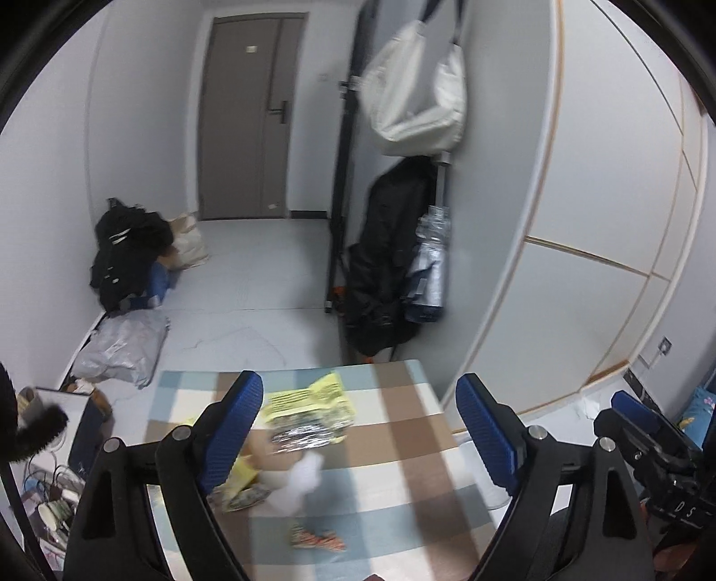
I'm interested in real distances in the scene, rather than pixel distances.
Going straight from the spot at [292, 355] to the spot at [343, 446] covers 0.74 m.
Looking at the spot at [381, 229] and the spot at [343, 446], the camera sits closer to the spot at [343, 446].
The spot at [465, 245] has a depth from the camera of 0.46 m.
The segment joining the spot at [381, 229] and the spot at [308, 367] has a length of 0.66 m.
